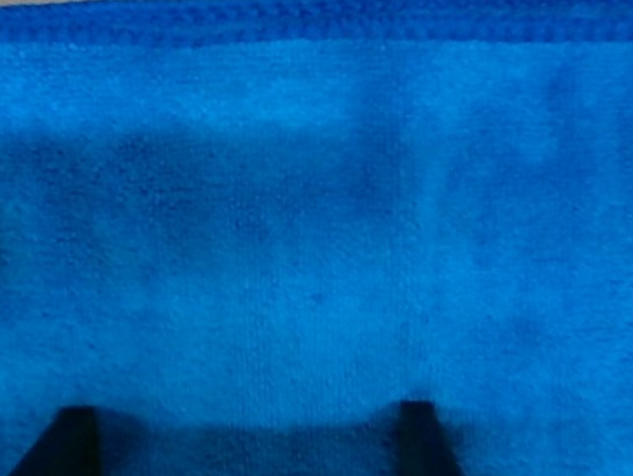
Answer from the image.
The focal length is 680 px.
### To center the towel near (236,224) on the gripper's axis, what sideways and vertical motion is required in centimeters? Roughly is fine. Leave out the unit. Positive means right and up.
[+0, +5]

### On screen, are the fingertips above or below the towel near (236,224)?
below

